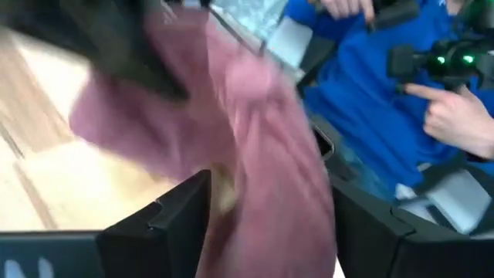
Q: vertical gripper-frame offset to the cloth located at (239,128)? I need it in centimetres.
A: 2.7 centimeters up.
